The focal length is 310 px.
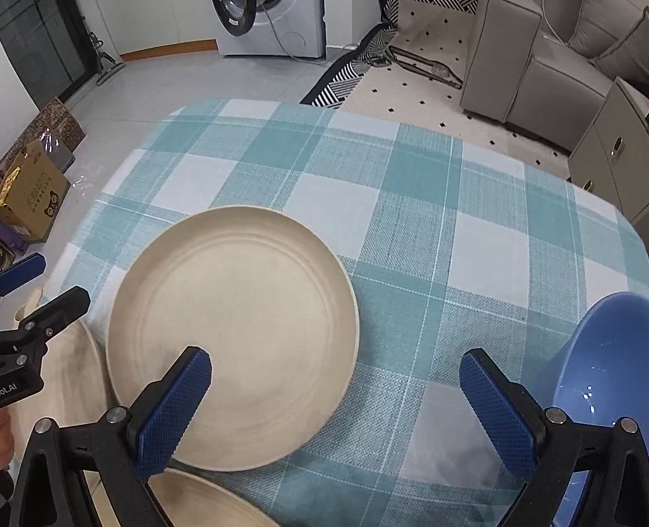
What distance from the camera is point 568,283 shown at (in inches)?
8.50

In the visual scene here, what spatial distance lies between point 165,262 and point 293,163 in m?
0.16

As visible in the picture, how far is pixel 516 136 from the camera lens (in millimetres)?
934

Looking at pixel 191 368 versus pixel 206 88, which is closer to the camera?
pixel 191 368

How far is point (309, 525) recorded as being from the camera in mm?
151

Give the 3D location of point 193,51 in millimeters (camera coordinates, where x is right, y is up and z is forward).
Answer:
(-852, 1364, 1465)

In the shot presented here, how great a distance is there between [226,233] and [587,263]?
0.35 m

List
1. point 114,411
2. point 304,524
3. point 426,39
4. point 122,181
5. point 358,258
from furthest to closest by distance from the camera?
point 426,39
point 122,181
point 358,258
point 304,524
point 114,411

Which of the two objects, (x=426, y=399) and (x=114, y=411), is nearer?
(x=114, y=411)

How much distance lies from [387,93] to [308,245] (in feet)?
3.60

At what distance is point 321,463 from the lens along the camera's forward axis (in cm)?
17.4

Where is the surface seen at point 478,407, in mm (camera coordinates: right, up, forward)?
(54, -51, 88)

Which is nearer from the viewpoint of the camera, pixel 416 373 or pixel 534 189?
pixel 416 373

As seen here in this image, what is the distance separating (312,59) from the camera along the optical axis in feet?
4.09

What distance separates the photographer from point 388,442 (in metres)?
0.18

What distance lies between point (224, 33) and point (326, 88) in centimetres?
73.1

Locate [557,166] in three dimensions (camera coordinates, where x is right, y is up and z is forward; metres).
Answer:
(0.888, 0.379, 0.867)

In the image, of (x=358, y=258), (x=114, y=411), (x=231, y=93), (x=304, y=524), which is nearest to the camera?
(x=114, y=411)

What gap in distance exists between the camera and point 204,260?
241 mm

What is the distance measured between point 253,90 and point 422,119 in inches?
28.55

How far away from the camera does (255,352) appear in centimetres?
21.2

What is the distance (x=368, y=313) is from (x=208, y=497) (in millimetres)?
179

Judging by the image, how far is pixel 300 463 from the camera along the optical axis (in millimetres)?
174
